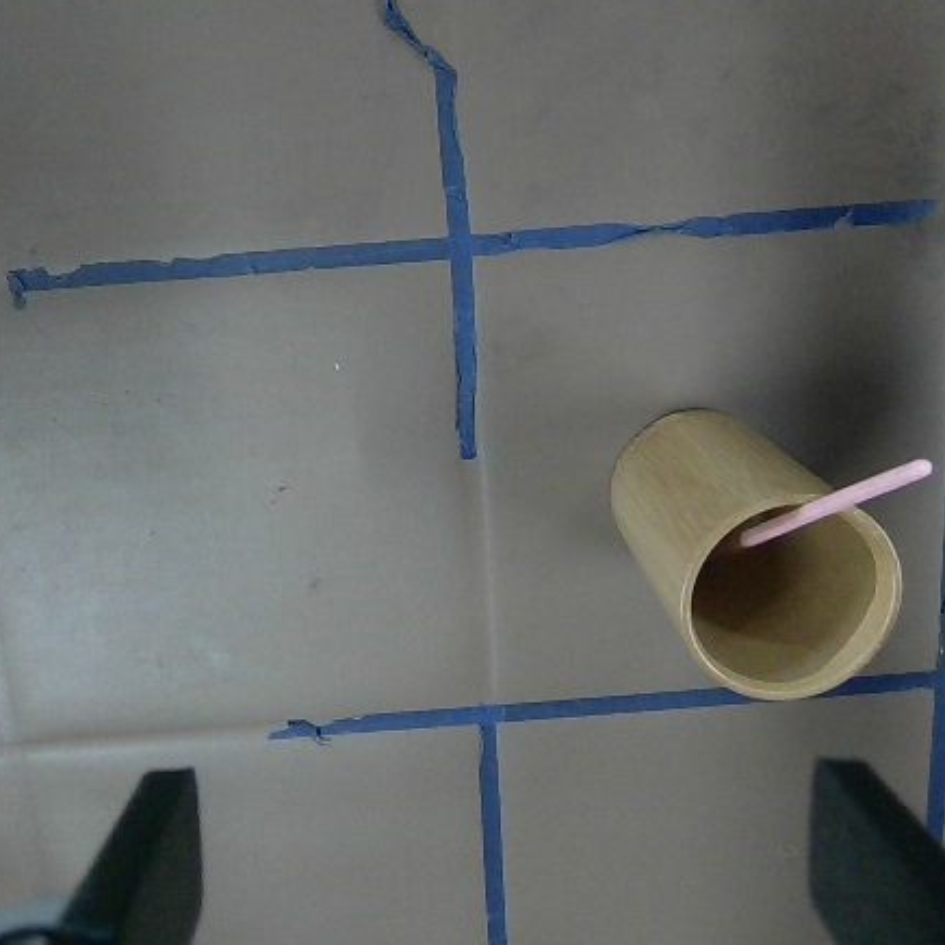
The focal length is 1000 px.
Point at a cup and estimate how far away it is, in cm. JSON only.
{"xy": [783, 618], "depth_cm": 42.0}
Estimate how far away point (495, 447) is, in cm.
48.2
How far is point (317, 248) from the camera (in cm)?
45.7
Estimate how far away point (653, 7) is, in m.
0.435
